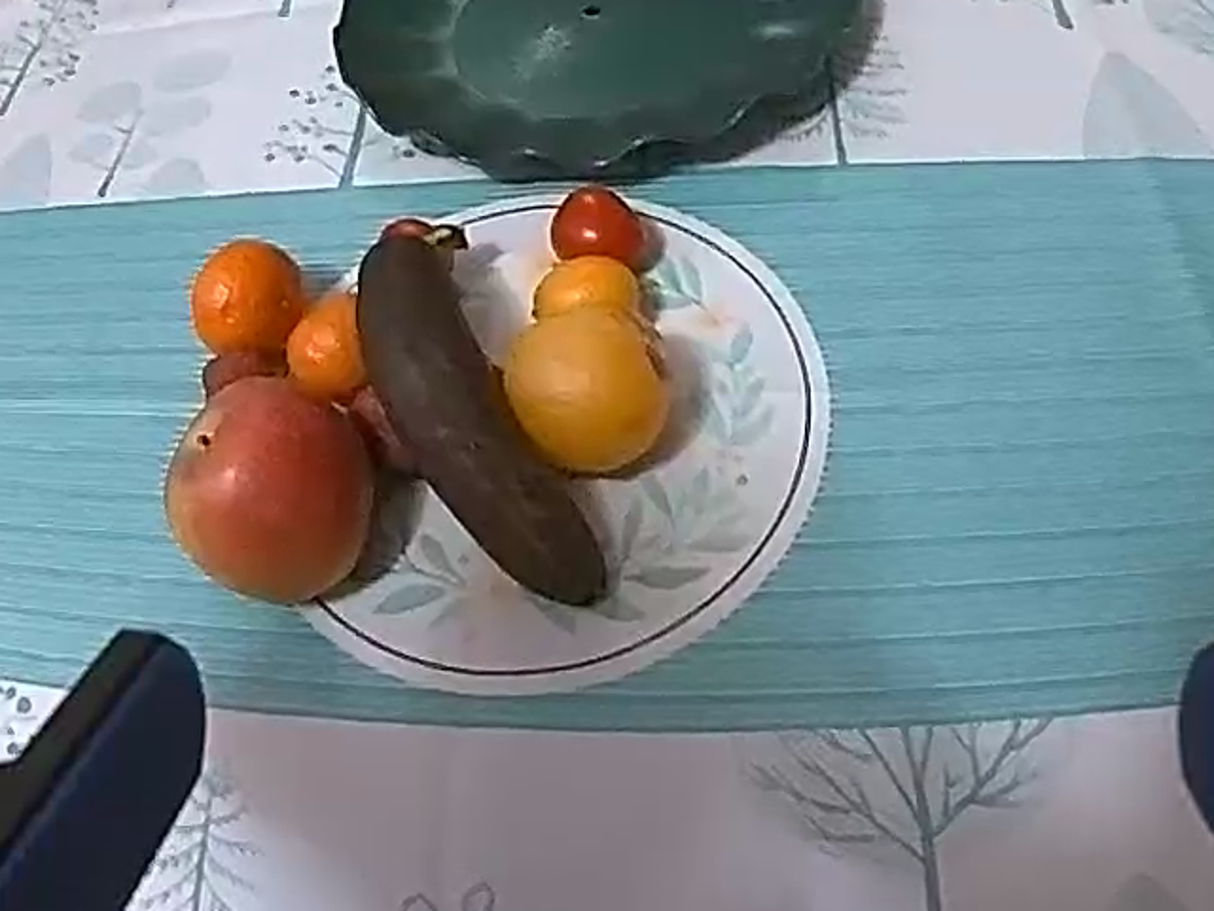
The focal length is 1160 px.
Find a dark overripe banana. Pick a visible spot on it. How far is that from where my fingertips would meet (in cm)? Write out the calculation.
Where the fingertips would meet: pixel (704, 621), depth ≈ 12.9 cm
Dark overripe banana: pixel (483, 428), depth ≈ 34.0 cm
Ahead = object depth - fingertip depth = 34.0 - 12.9 = 21.1 cm
Right of the fingertips ≈ -6.4 cm
Down from the fingertips ≈ 0.1 cm
Distance = √(ahead² + right² + down²) = √(21.1² + (-6.4)² + 0.1²) = 22.0 cm
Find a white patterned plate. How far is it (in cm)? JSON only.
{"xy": [745, 438], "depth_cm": 38.2}
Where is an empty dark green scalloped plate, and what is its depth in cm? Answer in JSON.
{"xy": [597, 33], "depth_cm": 51.6}
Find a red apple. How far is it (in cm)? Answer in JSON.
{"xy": [269, 489], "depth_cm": 32.2}
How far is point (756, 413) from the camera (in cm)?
38.8
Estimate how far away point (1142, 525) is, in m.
0.35
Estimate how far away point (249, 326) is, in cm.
39.0
